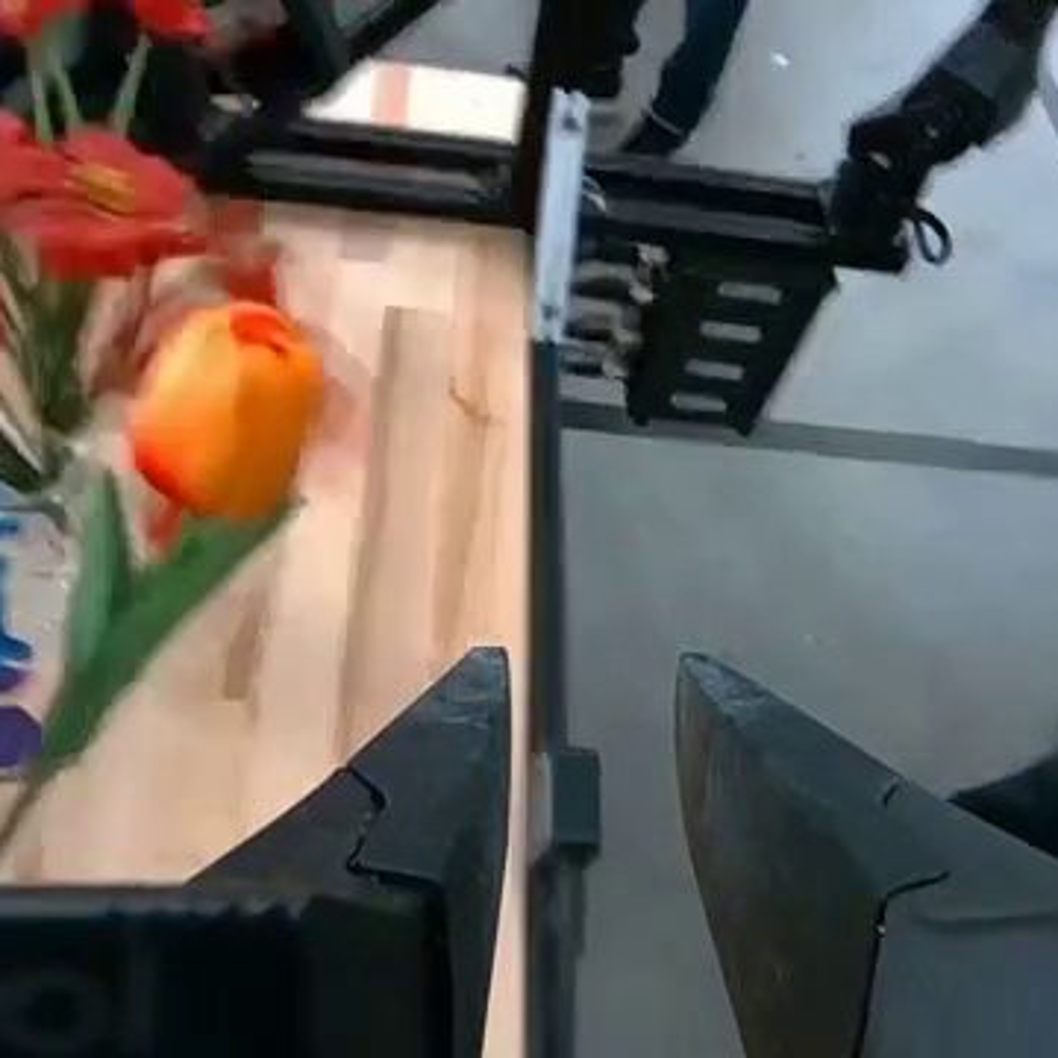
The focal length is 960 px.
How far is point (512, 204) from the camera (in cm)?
67.9
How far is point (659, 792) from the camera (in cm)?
143.7
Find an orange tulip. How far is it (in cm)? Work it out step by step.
Pixel: (227, 407)
Opposite edges: (189, 513), (262, 308)
Size in the image = sqrt((262 - 189)**2 + (513 - 308)**2) = 218 px
Real size ~ 4.3 cm
Distance from the camera = focal length * real size / size in the image = 960 * 4.3 / 218 = 18.9 cm
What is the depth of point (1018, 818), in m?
1.11
